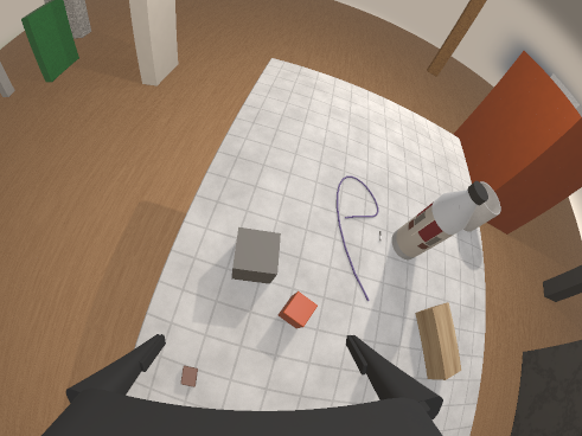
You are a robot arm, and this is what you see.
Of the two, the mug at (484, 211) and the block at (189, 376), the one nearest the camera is the block.
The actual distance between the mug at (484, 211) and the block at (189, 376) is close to 23.6 inches.
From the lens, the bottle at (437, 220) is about 13.2 inches away.
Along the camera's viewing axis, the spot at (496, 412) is 36.1 inches out.
